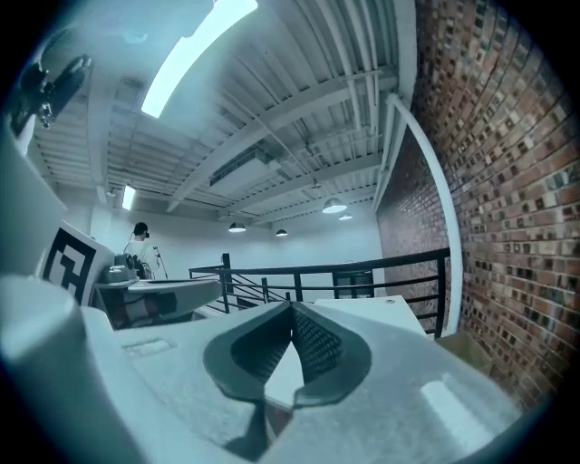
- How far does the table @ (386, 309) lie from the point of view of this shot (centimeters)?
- 62.5 cm
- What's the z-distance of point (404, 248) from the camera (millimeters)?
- 2330 mm
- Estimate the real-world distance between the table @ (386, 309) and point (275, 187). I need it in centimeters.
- 359.2 cm
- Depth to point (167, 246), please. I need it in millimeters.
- 3267 mm
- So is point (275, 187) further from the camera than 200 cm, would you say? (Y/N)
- Y
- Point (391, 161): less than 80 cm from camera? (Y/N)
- N
